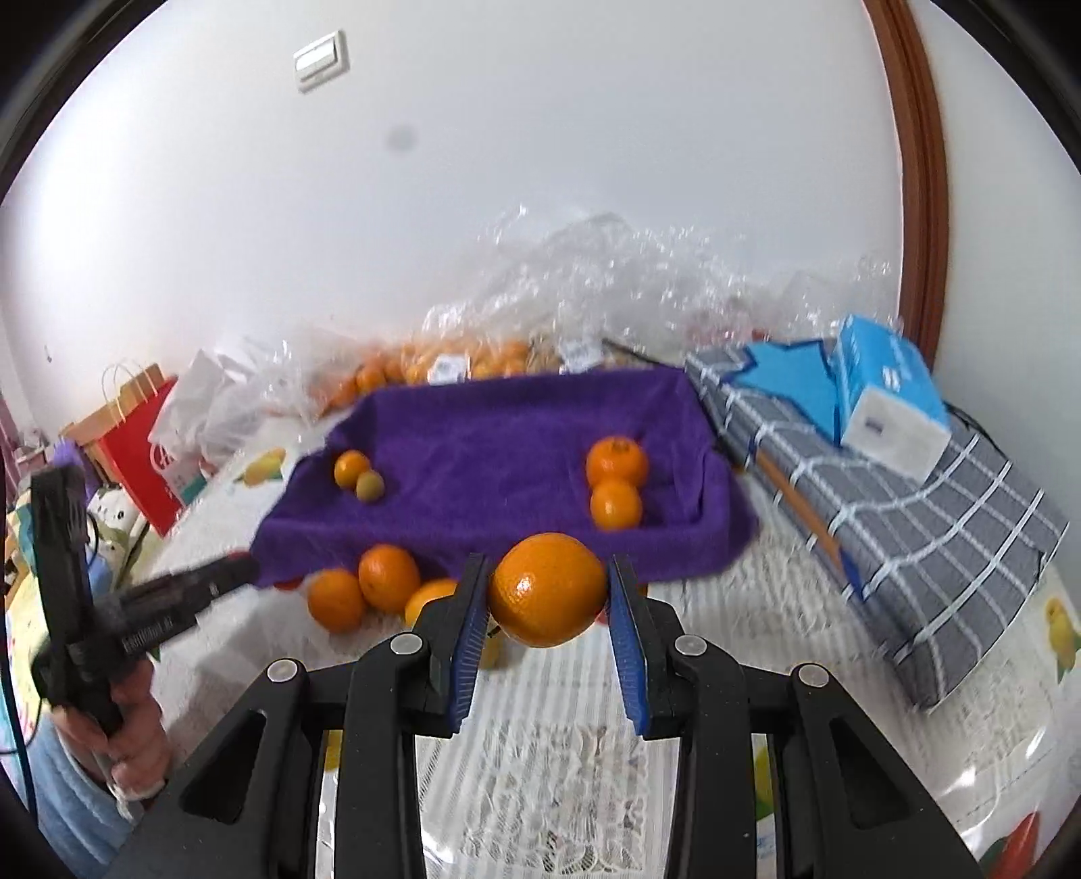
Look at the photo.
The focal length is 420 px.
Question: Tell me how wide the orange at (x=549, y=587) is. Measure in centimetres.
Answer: 3.1 cm.

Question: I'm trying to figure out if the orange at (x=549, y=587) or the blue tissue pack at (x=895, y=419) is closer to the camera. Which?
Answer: The orange.

